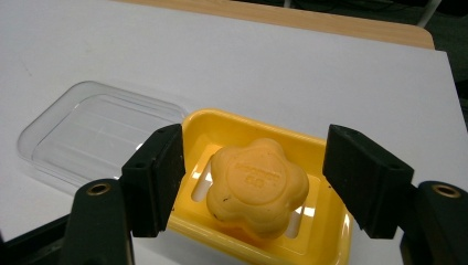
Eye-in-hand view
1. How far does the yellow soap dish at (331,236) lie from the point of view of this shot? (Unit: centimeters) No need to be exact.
about 14 centimeters
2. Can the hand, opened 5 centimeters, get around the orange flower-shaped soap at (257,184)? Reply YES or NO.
NO
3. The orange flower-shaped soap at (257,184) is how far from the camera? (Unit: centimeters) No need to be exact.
about 14 centimeters
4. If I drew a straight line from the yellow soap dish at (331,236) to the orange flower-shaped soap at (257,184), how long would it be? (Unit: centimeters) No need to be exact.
about 5 centimeters
